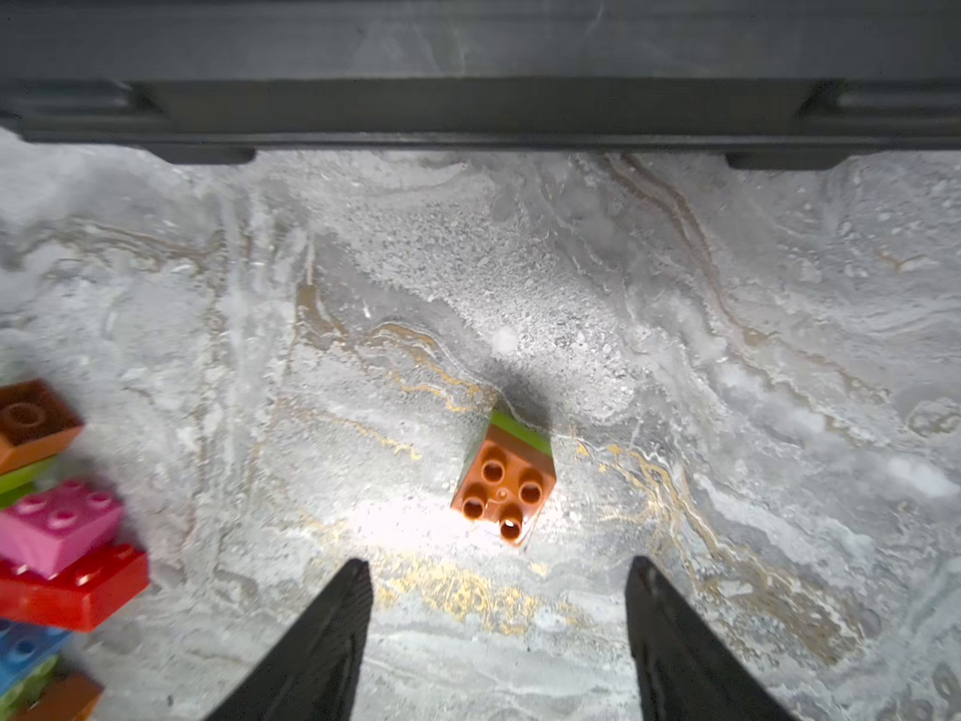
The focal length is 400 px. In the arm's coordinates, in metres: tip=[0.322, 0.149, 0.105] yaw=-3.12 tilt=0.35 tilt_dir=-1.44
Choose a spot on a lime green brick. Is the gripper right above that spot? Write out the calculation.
Lime green brick: at (500, 419)
Spot straight below the gripper: (508, 476)
Error right in the image ≈ -0.005 m
Error up in the image ≈ 0.013 m
Image right, in the arm's axes = (cos(yaw), sin(yaw)) = (cos(-3.12), sin(-3.12)) = (-1.000, -0.022)
Image up, in the arm's axes = (-sin(yaw), cos(yaw)) = (0.022, -1.000)
Move = error right × image right + error up × image up = -0.005 × (-1.000, -0.022) + 0.013 × (0.022, -1.000) = (0.005, -0.013) m
Target = tip + move = (0.322, 0.149) + (0.005, -0.013) = (0.327, 0.136) m
Length of the move = √(0.005² + (-0.013)²) = 0.014 m
Lined up (within 0.02 m)? 0.014 < 0.02, so yes
